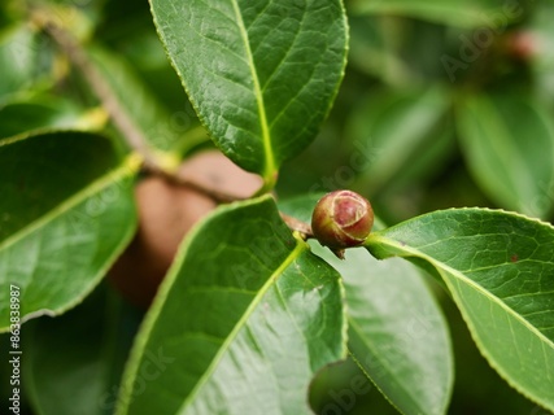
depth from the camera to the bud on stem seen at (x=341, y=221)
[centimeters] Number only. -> 20.0
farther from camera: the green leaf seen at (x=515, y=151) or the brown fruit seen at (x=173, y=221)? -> green leaf
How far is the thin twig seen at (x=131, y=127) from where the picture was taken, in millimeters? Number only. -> 269
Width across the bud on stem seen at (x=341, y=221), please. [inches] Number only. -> 0.4
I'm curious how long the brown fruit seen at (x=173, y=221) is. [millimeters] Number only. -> 37
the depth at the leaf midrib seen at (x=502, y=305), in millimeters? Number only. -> 198
